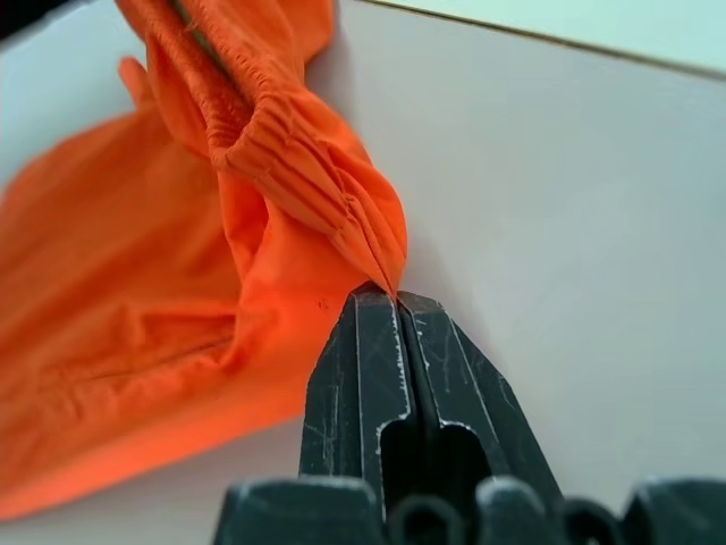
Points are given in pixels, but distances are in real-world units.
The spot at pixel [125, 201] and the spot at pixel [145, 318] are 0.086 m apart.
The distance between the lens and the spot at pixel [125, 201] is 0.246 m.
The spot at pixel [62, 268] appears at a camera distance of 0.228 m.
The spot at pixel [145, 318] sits 0.195 m from the camera.
